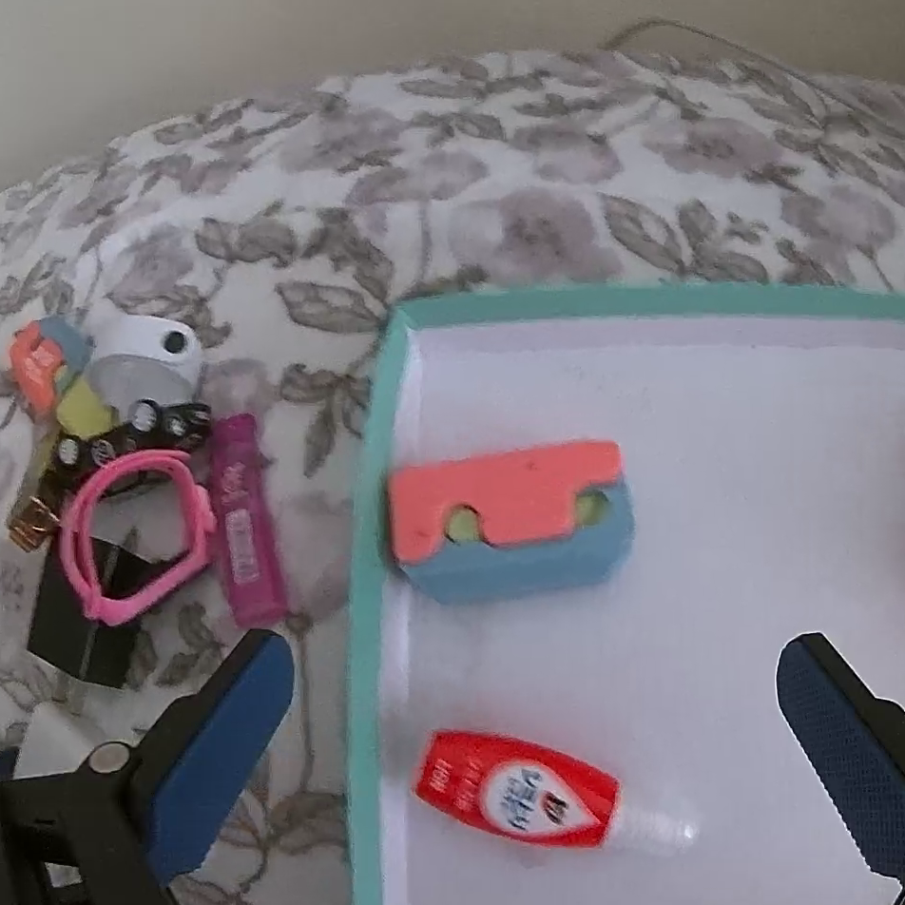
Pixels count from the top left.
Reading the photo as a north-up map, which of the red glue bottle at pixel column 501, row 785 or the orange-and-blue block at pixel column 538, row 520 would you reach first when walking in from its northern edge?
The orange-and-blue block.
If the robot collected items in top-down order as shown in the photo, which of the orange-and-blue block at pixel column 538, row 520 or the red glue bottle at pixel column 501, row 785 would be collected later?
The red glue bottle.
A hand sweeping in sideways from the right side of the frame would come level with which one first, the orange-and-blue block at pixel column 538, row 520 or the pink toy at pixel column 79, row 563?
The orange-and-blue block.
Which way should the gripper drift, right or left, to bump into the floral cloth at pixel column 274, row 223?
Left.
